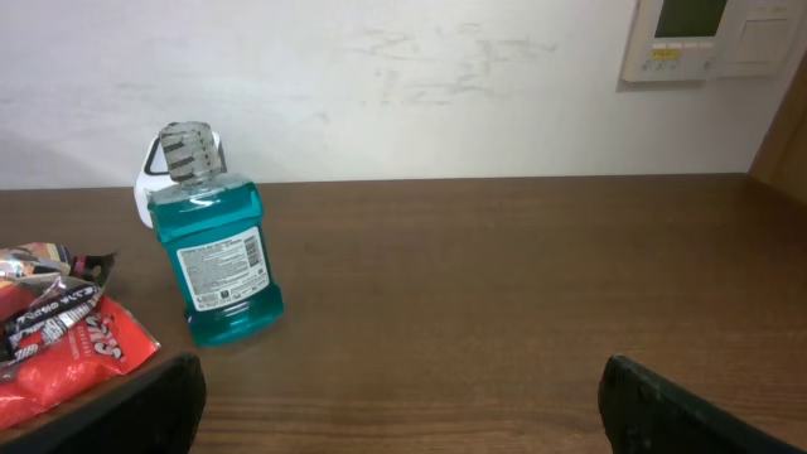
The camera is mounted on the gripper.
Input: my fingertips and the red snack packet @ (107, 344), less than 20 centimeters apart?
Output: Nope.
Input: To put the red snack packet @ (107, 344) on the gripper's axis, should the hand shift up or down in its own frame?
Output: Down.
